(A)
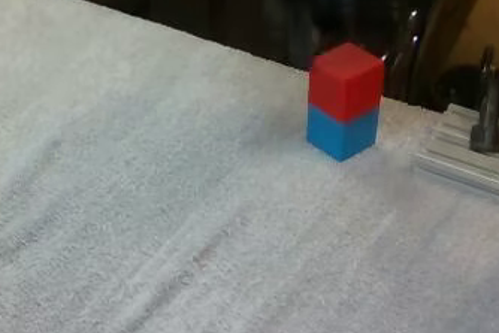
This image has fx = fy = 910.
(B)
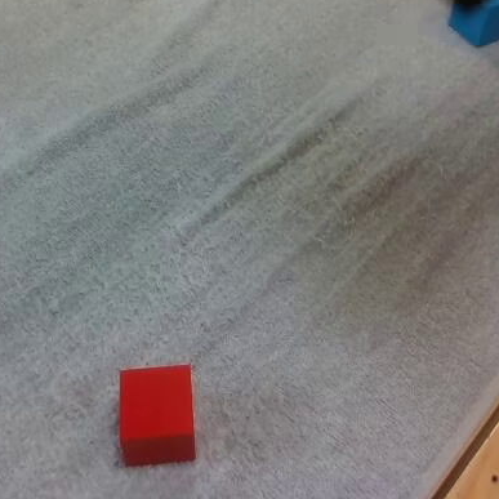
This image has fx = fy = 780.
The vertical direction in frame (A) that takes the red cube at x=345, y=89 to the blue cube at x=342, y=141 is down.
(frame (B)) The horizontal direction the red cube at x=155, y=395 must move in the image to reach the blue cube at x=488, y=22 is right.
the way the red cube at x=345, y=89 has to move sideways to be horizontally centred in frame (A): left.
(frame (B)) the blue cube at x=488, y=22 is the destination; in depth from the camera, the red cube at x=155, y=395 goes farther
